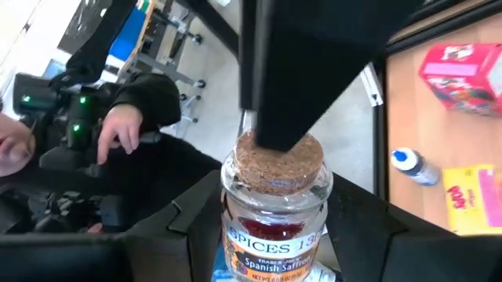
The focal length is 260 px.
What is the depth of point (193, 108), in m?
3.623
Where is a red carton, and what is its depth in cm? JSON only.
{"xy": [460, 69], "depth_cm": 29.8}
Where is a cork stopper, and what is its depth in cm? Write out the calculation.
Location: (278, 173)
Opposite edges: (236, 162), (321, 166)
Span in pixels = √((321 − 236)² + (166 − 162)²) = 85 px
Actual span ≈ 2.7 cm
Depth = focal length × actual span / span in pixels = 260 × 2.7 / 85 = 8.3 cm
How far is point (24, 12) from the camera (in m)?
2.990
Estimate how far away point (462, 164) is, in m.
0.367
